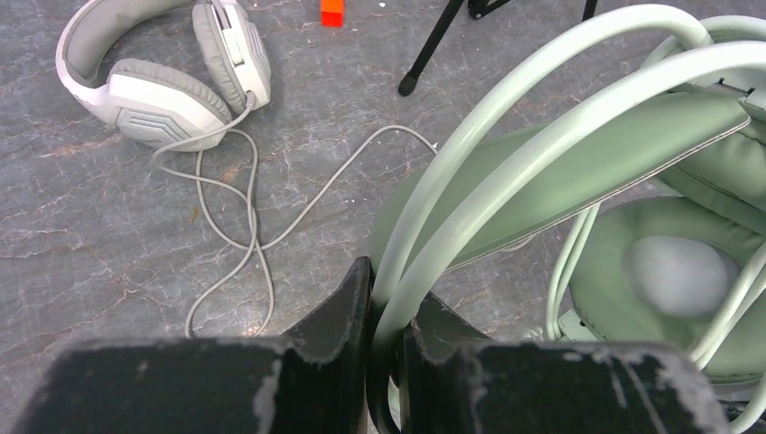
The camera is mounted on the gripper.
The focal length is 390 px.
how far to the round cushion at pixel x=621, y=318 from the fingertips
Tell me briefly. I estimate 5.1 inches.
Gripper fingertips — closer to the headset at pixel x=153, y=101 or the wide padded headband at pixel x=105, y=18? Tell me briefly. The headset is closer.
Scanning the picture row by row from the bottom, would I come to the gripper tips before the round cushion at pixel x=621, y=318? No.
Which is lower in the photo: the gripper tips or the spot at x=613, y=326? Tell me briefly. The spot at x=613, y=326 is lower in the photo.
